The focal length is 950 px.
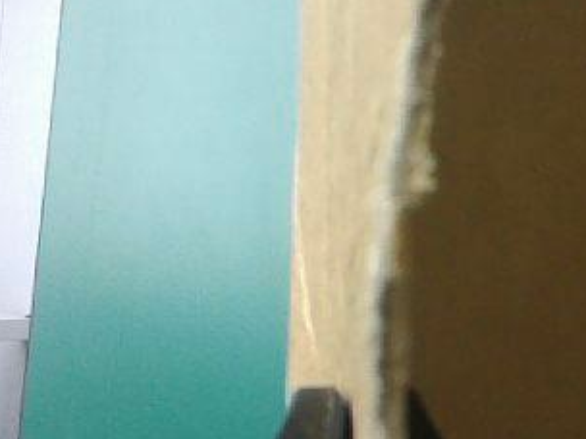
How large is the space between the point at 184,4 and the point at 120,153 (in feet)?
0.276

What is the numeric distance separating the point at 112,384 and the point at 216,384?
0.080 m

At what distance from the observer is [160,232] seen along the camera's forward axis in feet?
1.528

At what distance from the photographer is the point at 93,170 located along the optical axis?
509 millimetres

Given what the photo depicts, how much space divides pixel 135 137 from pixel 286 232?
0.119m

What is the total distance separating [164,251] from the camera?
1.522 ft

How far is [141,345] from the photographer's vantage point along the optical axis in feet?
1.553

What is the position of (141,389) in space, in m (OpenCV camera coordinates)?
(-0.073, 0.083, 0.472)

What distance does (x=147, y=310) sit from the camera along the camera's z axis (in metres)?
0.471

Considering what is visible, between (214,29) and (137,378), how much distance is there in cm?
17.4

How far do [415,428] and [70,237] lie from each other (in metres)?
0.439

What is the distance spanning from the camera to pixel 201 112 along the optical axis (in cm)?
44.8

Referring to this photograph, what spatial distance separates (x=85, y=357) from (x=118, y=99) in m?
0.135

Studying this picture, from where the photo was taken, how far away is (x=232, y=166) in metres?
0.431

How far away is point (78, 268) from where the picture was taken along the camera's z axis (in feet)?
1.695

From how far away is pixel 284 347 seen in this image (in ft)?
1.323

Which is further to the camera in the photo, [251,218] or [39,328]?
[39,328]

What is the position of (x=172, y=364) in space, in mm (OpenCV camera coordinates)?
(-57, 69, 456)

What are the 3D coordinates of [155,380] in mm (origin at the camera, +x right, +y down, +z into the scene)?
(-66, 77, 465)
